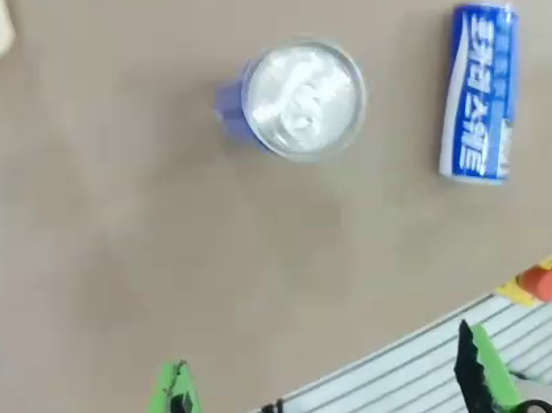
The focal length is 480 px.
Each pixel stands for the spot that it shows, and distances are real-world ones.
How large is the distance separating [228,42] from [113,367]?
0.808 ft

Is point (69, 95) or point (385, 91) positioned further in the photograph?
point (385, 91)

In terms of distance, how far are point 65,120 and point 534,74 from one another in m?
0.374

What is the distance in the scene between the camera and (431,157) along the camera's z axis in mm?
357

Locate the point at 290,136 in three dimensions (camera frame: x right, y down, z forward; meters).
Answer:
(0.006, -0.029, 0.195)

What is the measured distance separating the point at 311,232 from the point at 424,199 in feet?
0.312

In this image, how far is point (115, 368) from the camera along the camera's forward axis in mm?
329

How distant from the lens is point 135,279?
0.322 m

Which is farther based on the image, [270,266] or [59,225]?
[270,266]

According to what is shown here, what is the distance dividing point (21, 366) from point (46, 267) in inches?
3.30

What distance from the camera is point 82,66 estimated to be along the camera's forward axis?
289mm

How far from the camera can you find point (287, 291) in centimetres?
34.9

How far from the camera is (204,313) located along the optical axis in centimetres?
33.8

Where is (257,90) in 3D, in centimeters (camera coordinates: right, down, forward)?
(-0.8, -4.7, 19.0)

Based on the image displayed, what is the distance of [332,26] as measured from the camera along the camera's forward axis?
32.1 cm

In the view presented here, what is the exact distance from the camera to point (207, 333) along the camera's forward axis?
341 millimetres

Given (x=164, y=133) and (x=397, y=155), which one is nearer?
(x=164, y=133)

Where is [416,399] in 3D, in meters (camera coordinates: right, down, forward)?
(0.181, 0.249, 0.565)

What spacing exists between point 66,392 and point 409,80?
351 millimetres

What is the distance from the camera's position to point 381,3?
32.6 cm

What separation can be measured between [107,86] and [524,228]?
0.361m
